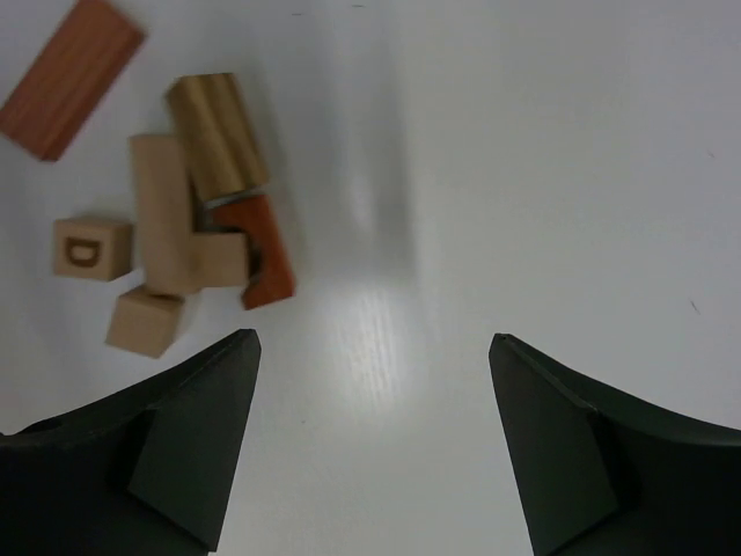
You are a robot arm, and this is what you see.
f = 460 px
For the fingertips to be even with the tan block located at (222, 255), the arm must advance 0.10 meters.
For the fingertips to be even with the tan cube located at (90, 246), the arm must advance 0.10 meters.
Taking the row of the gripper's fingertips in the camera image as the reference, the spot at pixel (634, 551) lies below it.
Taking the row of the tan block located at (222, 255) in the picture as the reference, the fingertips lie below it.
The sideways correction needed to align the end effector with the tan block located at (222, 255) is 0.08 meters to the left.
